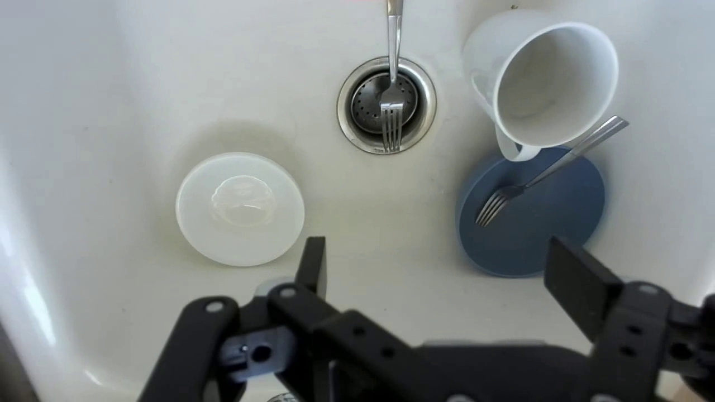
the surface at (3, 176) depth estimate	0.260 m.
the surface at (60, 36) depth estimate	0.299 m.
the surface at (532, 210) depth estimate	0.471 m.
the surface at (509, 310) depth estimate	0.524 m.
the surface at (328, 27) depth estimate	0.415 m.
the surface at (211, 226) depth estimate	0.478 m.
